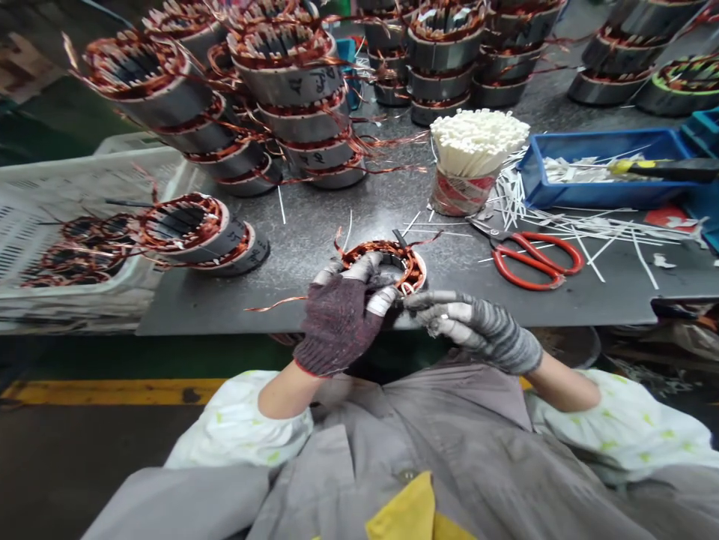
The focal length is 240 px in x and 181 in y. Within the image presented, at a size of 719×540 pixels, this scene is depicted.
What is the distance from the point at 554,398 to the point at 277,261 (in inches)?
16.78

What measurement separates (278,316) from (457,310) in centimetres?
25.9

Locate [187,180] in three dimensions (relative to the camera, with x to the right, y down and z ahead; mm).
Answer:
(-348, -240, 515)

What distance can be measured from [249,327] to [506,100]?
0.779 meters

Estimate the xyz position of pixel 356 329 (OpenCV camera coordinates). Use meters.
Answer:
(-0.002, 0.074, 0.226)

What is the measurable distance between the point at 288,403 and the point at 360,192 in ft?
1.389

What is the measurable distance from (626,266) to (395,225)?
0.339 m

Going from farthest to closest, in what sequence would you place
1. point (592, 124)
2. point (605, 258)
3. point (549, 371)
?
point (592, 124) → point (605, 258) → point (549, 371)

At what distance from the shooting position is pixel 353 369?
1.119m

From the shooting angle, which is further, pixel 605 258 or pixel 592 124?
pixel 592 124

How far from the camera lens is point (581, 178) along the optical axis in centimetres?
34.2

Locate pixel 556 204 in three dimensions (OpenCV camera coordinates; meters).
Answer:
(0.309, -0.137, 0.347)

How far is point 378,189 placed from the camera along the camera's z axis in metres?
0.438

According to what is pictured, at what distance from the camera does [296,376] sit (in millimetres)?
239

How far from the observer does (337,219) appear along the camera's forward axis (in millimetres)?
420

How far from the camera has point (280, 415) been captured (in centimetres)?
24.6

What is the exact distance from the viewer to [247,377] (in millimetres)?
326

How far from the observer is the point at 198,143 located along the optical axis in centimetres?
37.3

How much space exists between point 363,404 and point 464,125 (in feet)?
1.660

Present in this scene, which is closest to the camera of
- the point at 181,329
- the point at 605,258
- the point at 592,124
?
the point at 605,258

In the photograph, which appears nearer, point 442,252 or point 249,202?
point 442,252

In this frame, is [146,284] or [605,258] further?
[146,284]

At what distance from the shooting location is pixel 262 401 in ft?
0.826
